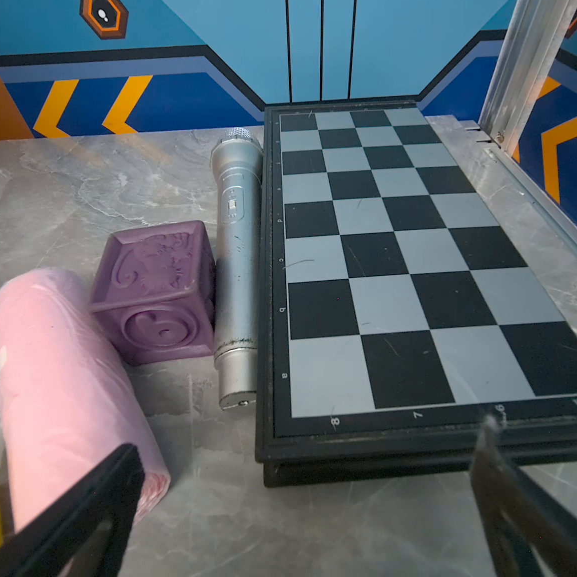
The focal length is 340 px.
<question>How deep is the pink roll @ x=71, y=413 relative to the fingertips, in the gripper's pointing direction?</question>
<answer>About 3.6 centimeters.</answer>
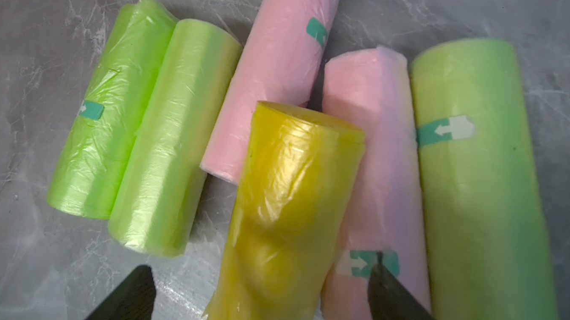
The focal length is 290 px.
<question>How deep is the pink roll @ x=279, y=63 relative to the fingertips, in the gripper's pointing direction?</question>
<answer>About 9.5 centimeters.</answer>
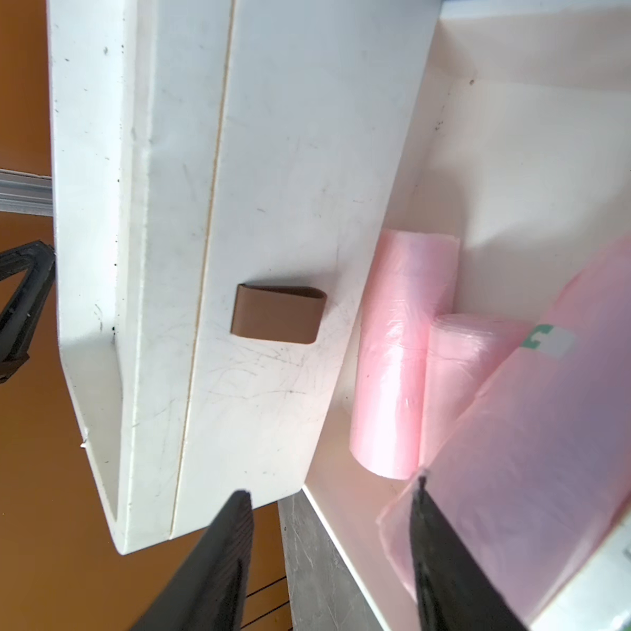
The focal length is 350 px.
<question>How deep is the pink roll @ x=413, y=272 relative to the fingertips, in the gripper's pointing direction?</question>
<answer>About 10.8 centimeters.</answer>
